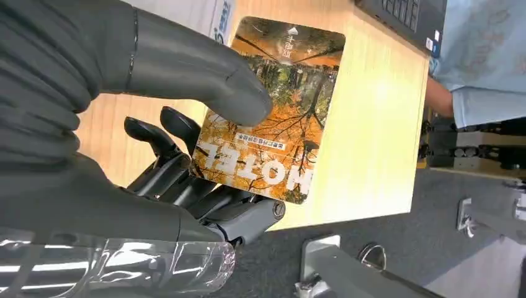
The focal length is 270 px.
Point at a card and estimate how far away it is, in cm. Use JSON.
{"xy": [260, 158], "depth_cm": 12.1}
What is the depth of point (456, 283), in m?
3.023
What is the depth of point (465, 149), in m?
1.884
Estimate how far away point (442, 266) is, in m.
2.701
